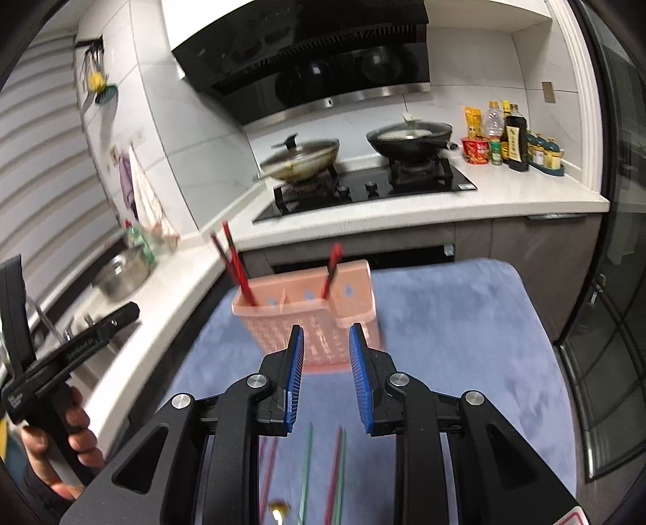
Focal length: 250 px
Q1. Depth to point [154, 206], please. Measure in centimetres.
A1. Maybe 72.5cm.

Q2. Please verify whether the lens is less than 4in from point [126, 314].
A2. no

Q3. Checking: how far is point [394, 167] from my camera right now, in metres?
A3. I'd say 0.853m.

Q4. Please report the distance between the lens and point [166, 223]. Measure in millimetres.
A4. Depth: 781mm.

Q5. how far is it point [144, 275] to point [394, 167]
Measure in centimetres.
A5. Looks like 100.2cm.

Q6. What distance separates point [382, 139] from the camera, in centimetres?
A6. Roughly 72.9cm from the viewpoint.

